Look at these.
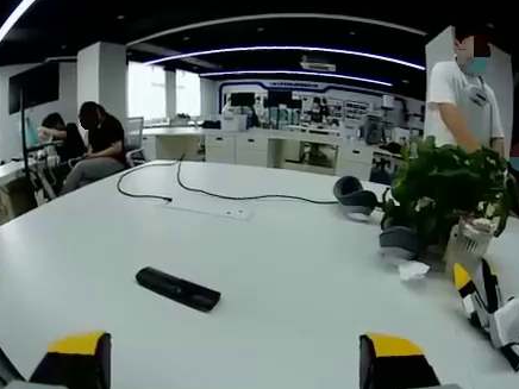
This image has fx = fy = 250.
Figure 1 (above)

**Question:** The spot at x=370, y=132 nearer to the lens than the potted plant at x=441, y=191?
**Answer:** No.

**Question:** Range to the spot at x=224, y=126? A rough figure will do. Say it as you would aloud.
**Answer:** Three hundred eighteen centimetres.

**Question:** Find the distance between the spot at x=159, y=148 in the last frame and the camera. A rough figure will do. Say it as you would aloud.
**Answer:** Three hundred twenty-three centimetres.

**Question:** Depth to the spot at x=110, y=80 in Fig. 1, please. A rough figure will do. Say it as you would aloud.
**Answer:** Three hundred sixty-three centimetres.

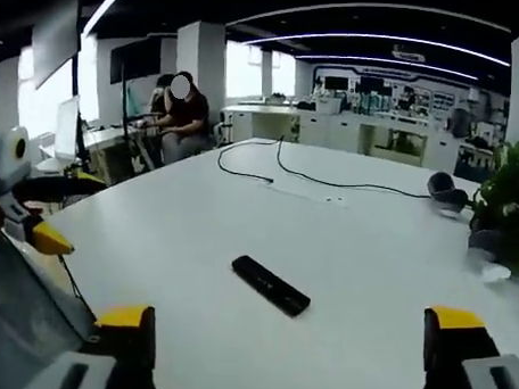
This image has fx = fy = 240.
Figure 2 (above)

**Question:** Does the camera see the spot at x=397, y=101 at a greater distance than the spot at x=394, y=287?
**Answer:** Yes.

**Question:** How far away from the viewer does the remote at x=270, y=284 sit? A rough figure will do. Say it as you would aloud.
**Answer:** Thirty-five centimetres.

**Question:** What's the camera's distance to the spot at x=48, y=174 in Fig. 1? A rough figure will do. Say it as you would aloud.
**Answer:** One hundred eighty-five centimetres.

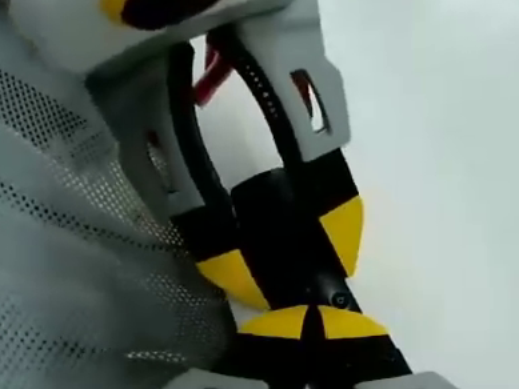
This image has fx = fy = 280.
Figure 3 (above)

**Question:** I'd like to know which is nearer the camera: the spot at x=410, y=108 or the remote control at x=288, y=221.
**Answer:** The remote control at x=288, y=221.

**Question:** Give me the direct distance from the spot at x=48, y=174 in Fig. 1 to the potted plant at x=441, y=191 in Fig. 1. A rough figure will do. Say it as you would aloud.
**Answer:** Two hundred eighty-seven centimetres.

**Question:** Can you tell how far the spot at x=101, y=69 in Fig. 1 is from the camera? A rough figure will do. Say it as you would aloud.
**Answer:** Three hundred thirty-nine centimetres.

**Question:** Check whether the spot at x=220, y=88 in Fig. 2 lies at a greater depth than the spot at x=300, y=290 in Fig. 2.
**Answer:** Yes.

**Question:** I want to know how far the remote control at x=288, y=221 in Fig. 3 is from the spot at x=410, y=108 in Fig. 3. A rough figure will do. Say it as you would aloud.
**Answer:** Thirteen centimetres.

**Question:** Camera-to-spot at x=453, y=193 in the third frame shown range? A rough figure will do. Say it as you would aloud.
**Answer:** Fourteen centimetres.

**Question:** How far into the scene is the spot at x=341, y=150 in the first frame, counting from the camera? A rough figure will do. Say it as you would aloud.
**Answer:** Two hundred sixty-one centimetres.

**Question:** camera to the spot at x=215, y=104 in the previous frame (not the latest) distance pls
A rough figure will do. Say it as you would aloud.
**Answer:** Four hundred fifty-eight centimetres.

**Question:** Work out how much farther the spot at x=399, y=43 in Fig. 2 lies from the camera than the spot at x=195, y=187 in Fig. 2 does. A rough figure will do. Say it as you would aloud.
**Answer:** Three hundred forty-six centimetres.

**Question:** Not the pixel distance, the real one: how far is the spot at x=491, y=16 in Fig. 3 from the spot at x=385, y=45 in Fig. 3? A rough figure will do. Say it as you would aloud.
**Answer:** Twenty-one centimetres.

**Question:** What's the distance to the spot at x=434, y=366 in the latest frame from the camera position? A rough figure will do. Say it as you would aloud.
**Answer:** Eleven centimetres.

